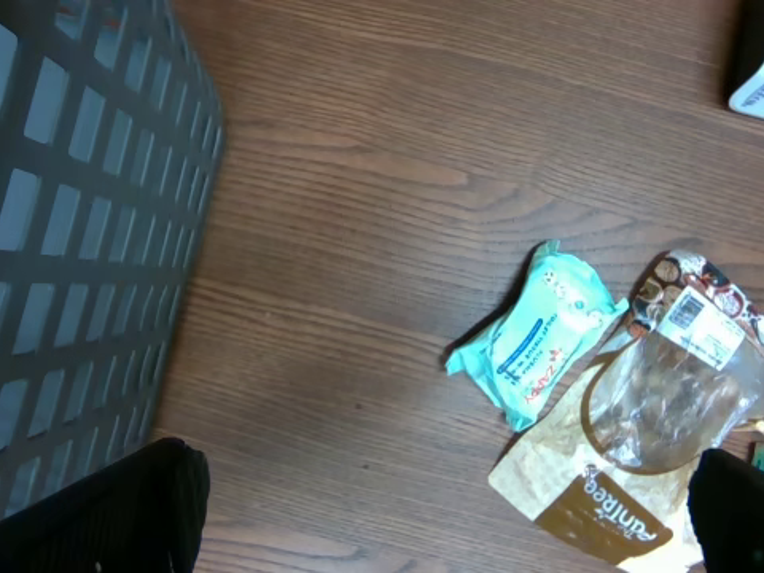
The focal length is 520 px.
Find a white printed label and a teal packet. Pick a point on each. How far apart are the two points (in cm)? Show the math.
White printed label: pixel (694, 325), depth ≈ 35.4 cm
Teal packet: pixel (518, 355), depth ≈ 35.3 cm
Offset in the image plane ≈ 12.3 cm
Depth offset = 35.4 − 35.3 = 0.1 cm
Distance = √(offset in the image plane² + depth offset²) = √(12.3² + 0.1²) = 12.3 cm
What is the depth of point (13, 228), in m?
0.159
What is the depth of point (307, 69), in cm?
38.2
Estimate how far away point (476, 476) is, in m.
0.381
